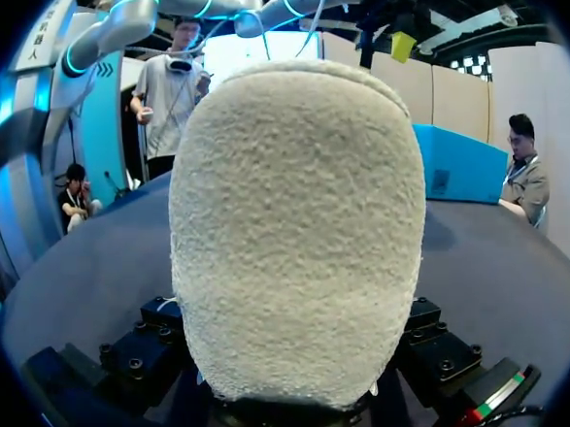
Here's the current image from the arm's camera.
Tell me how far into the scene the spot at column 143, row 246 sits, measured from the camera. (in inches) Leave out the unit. 8
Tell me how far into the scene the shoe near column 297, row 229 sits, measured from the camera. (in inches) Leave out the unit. 2
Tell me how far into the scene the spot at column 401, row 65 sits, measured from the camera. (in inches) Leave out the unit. 63
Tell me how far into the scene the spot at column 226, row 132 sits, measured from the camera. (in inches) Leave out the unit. 2
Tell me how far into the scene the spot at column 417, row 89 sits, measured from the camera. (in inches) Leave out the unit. 65
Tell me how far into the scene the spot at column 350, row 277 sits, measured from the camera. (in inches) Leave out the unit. 2
